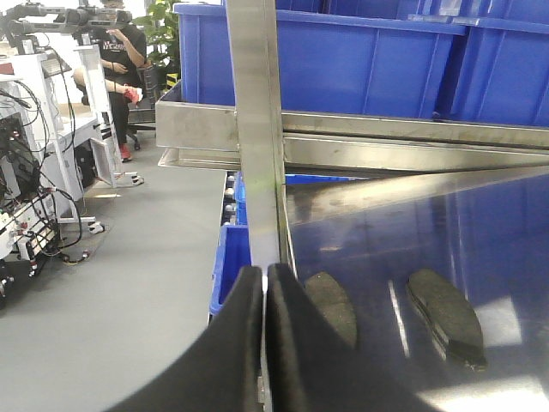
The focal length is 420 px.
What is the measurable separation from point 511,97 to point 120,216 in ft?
6.656

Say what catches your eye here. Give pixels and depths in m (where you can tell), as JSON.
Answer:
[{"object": "steel post", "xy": [255, 129], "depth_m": 0.615}, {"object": "shiny steel bench", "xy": [497, 224]}, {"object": "rack", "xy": [387, 137], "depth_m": 0.667}]

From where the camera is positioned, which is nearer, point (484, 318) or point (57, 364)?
point (484, 318)

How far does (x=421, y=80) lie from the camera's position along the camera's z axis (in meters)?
0.697

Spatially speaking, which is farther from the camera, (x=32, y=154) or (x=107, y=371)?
(x=32, y=154)

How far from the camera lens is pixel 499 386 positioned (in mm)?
286

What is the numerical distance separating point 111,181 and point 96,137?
31.4cm

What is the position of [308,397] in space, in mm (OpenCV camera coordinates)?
(7, 31, 63)

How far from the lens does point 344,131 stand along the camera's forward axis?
2.183 ft

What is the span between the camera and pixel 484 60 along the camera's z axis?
2.165 ft

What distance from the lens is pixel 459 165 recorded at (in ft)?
2.074

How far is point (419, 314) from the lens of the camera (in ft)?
1.176

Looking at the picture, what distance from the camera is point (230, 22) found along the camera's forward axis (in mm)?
560

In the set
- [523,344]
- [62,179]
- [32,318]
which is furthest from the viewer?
[62,179]

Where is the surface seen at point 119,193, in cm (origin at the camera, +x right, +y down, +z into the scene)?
(-88.2, 3.2, 259.3)

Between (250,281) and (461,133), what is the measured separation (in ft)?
2.083

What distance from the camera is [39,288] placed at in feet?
5.705

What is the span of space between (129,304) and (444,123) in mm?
1350
